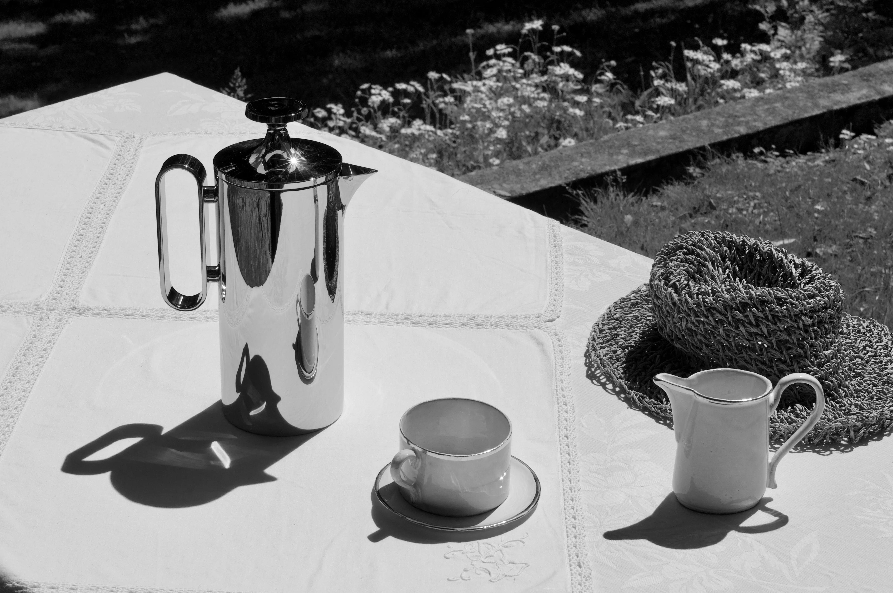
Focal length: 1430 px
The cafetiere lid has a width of 95 mm.
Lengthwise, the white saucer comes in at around 119 mm.
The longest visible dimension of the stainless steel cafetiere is 267 mm.
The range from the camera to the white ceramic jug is 1072 mm.
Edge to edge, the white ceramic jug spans 114 mm.
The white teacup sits 1056 mm from the camera.
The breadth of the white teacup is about 95 mm.
